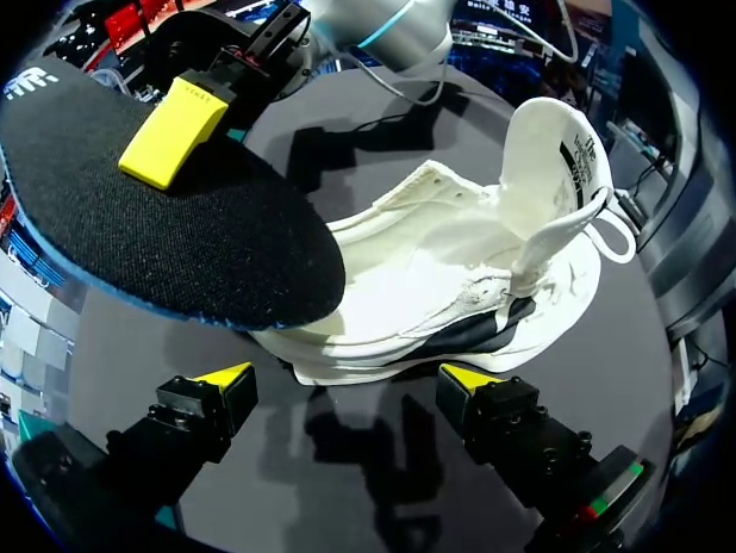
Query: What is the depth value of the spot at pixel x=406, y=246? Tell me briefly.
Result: 6 inches or so.
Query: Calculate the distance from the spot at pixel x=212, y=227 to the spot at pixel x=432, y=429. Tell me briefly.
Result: Roughly 7 inches.
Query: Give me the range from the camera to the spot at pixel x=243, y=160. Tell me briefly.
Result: Looks like 4 inches.
